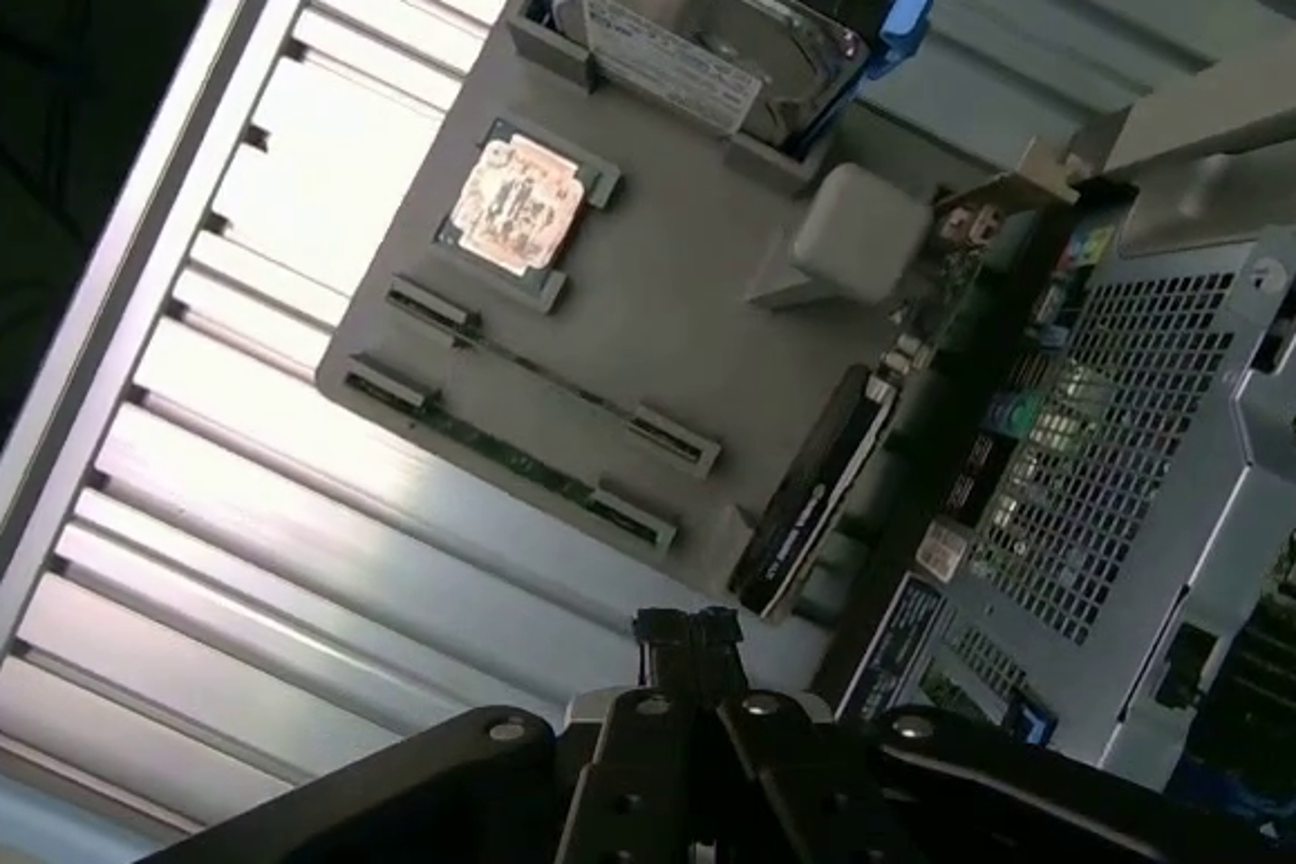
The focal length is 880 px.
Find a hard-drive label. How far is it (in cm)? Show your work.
Position in the image: (634, 48)
Edge pixels: (587, 25), (749, 110)
Size in the image = √((749 − 587)² + (110 − 25)²) = 183 px
Physical size ≈ 6.1 cm
Distance = focal length × physical size / size in the image = 880 × 6.1 / 183 = 29.3 cm
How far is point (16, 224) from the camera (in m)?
1.154
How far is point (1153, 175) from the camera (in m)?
0.299
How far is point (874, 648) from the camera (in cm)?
35.3
